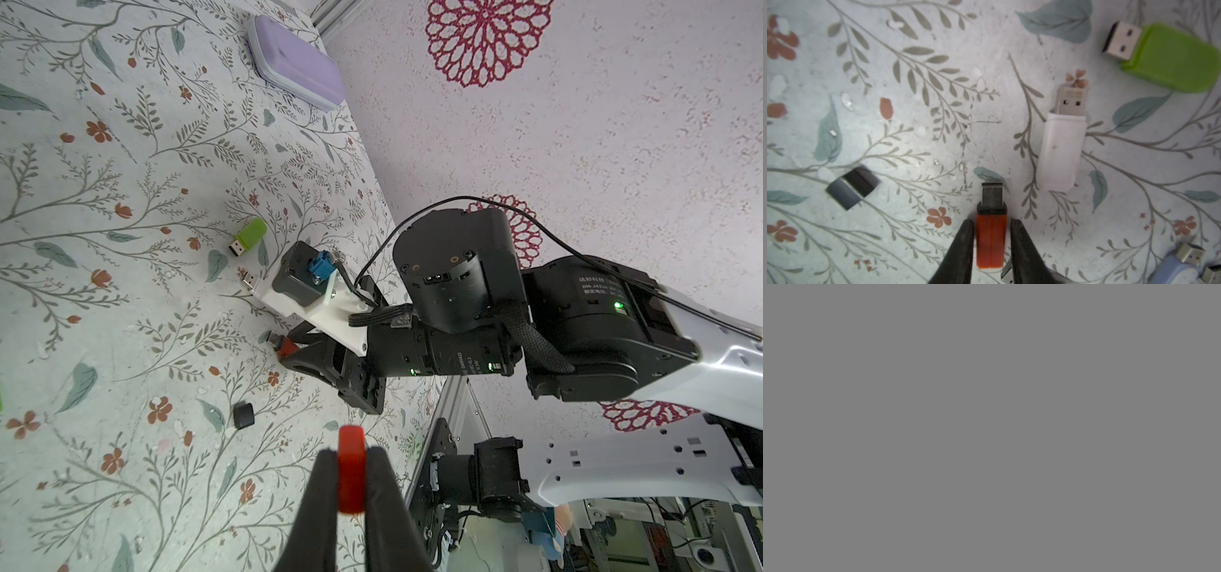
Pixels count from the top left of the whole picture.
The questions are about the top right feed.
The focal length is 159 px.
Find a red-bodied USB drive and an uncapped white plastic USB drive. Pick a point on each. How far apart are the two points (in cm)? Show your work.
Red-bodied USB drive: pixel (991, 243), depth ≈ 9.3 cm
Uncapped white plastic USB drive: pixel (1060, 152), depth ≈ 7.9 cm
Difference across the image ≈ 6.1 cm
Depth difference = 9.3 - 7.9 = 1.4 cm
Total distance = √(difference across the image² + depth difference²) = √(6.1² + 1.4²) = 6.3 cm
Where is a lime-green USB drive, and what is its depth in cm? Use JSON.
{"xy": [1169, 58], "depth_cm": 7.2}
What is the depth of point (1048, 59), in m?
0.075
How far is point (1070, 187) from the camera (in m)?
0.084
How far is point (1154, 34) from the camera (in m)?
0.068
